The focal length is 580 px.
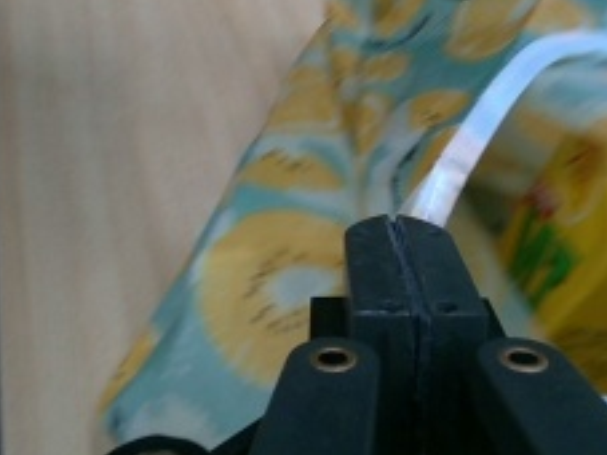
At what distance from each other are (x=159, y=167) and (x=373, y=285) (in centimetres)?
18.4

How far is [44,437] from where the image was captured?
18.1cm

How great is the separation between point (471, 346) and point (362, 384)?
20 mm

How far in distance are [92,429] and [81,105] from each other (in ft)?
0.496

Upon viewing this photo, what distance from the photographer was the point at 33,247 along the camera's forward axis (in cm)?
22.3

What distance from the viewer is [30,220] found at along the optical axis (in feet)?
0.753

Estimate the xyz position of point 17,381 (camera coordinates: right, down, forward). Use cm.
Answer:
(-9.1, 4.9, 19.1)

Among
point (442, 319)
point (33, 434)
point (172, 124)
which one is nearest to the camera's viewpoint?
point (442, 319)

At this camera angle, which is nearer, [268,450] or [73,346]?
[268,450]

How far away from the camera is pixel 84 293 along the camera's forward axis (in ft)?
0.699

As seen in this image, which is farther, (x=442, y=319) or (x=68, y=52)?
(x=68, y=52)

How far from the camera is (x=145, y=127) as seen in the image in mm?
268

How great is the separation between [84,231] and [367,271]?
0.167 meters

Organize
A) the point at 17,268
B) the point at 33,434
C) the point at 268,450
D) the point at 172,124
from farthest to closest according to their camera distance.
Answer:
1. the point at 172,124
2. the point at 17,268
3. the point at 33,434
4. the point at 268,450

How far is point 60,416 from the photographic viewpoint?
7.31 inches

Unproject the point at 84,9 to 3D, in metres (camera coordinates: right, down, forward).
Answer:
(-0.116, -0.116, 0.317)

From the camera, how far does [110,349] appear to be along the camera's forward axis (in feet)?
0.659

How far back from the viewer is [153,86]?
0.934 ft

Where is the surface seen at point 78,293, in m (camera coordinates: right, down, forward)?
(-0.080, 0.023, 0.213)

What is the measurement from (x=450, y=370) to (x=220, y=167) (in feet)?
0.632

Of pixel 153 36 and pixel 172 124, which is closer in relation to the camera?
pixel 172 124

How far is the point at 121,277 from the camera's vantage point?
0.219m

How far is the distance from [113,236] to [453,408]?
0.179 meters
